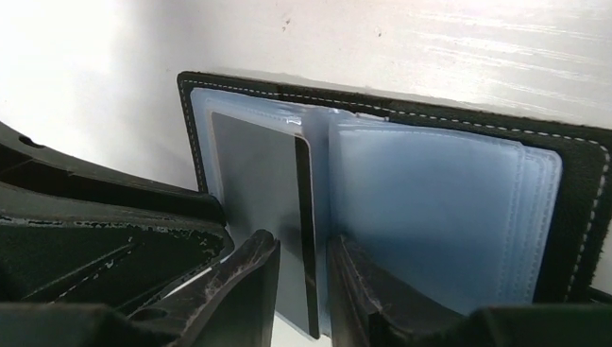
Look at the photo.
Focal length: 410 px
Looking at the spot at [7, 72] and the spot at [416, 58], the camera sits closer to the spot at [416, 58].
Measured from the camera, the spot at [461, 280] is 4.6 inches away.
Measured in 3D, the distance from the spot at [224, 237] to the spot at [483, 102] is 4.3 inches.
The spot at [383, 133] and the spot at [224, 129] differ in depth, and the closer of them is the spot at [383, 133].
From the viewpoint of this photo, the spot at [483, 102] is 4.3 inches away.
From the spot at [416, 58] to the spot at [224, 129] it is 3.2 inches.
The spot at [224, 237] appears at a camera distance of 6.5 inches.
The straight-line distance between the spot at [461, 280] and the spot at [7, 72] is 15.4 inches.
